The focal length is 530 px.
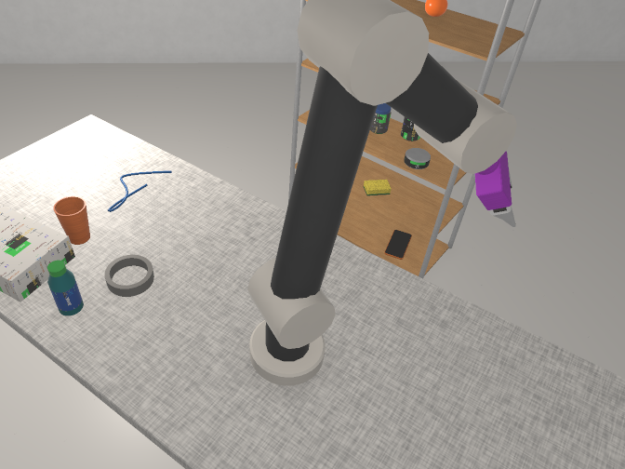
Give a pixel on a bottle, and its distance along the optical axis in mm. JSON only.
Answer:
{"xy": [64, 288], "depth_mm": 940}

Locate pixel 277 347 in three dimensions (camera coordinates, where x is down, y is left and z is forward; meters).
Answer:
(0.192, 0.059, 0.894)

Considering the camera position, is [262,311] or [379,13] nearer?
[379,13]

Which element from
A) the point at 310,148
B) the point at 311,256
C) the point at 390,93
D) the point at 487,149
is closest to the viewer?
the point at 390,93

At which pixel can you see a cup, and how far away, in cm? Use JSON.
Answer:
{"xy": [73, 221], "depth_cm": 107.5}

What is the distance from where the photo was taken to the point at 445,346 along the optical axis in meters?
1.010

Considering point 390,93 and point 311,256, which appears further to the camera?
point 311,256

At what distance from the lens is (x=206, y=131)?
2.676m

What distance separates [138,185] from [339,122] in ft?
2.667

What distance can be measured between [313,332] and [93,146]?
89.9cm

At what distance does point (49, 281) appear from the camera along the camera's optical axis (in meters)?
0.934

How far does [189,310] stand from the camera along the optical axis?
1.022 meters

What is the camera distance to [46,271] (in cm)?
103.7

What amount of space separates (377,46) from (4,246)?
0.861 m

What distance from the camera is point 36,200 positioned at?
1222mm

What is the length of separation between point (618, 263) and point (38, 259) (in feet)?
6.967

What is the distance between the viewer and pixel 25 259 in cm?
100.4

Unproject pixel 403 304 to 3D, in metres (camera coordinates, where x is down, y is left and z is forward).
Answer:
(0.142, -0.183, 1.077)

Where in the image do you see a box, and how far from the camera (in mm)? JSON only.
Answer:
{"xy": [5, 249], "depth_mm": 1017}

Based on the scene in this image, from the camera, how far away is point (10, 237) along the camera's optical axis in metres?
1.042
